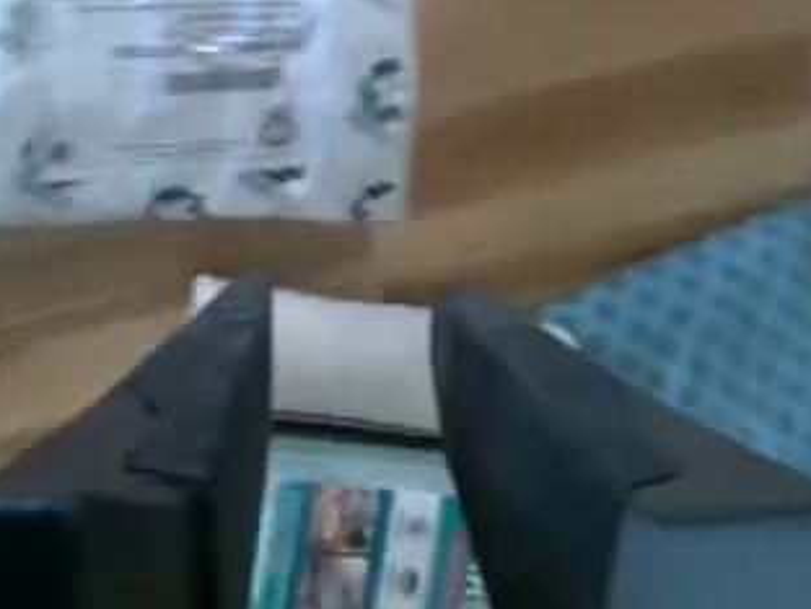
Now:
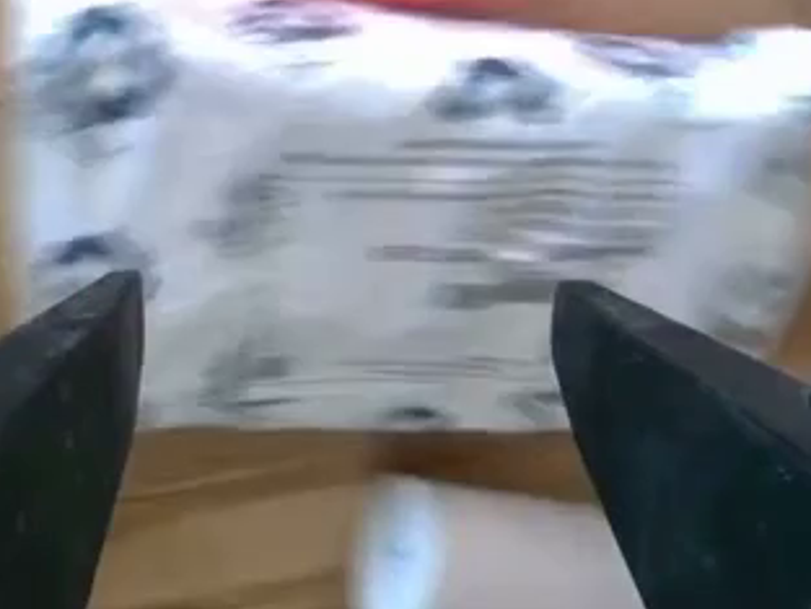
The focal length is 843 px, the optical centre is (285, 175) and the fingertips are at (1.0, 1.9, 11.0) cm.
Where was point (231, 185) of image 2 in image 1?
[9, 6]
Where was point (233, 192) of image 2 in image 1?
[11, 11]
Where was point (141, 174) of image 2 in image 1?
out of view
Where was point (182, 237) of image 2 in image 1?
out of view
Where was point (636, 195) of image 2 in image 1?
[274, 3]
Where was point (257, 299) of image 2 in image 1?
[38, 92]
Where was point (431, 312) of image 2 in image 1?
[160, 98]
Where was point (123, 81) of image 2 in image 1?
out of view
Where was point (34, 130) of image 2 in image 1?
out of view
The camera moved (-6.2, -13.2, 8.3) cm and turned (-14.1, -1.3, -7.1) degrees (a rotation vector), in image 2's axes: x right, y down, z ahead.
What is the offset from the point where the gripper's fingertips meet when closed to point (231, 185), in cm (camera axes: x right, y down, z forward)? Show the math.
Match in image 1: (9, 6)
Lens distortion: small
Corrected for the turn = (9, 6) rotated by (14.1, 1.3, 7.1) degrees = (45, -259)
Disparity in y = -259 - 185 = -444 px
Pixels from centre = -259 - 175 = -434 px
Depth = (focal length * move down - pixels from centre * move ahead) / disparity = (843 * (-13.2) - (-434) * 8.3) / (-444) = (-11127.6 - (-3602.2)) / (-444) = -7525.4 / (-444) = 16.9 cm
Right of the camera = (x - centre x) * depth / focal length = (231 - 285) * 16.9 / 843 = -1.1 cm
Down from the camera = (y - centre y) * depth / focal length = (185 - 175) * 16.9 / 843 = 0.2 cm
From the fingertips = (right, down, depth) - fingertips = (-1.1, 0.2, 16.9) - (1.0, 1.9, 11.0) = (-2.1, -1.7, 5.9) cm
Would closing now pinch that exact spot? no
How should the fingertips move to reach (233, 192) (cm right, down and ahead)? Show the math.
Match in image 1: (11, 11)
Lens distortion: small
Corrected for the turn = (11, 11) rotated by (14.1, 1.3, 7.1) degrees = (46, -253)
Disparity in y = -253 - 192 = -445 px
Pixels from centre = -253 - 175 = -428 px
Depth = (focal length * move down - pixels from centre * move ahead) / disparity = (843 * (-13.2) - (-428) * 8.3) / (-445) = (-11127.6 - (-3552.4)) / (-445) = -7575.2 / (-445) = 17.0 cm
Right of the camera = (x - centre x) * depth / focal length = (233 - 285) * 17.0 / 843 = -1.0 cm
Down from the camera = (y - centre y) * depth / focal length = (192 - 175) * 17.0 / 843 = 0.3 cm
From the fingertips = (right, down, depth) - fingertips = (-1.0, 0.3, 17.0) - (1.0, 1.9, 11.0) = (-2.0, -1.6, 6.0) cm
Would closing now pinch that exact spot? no
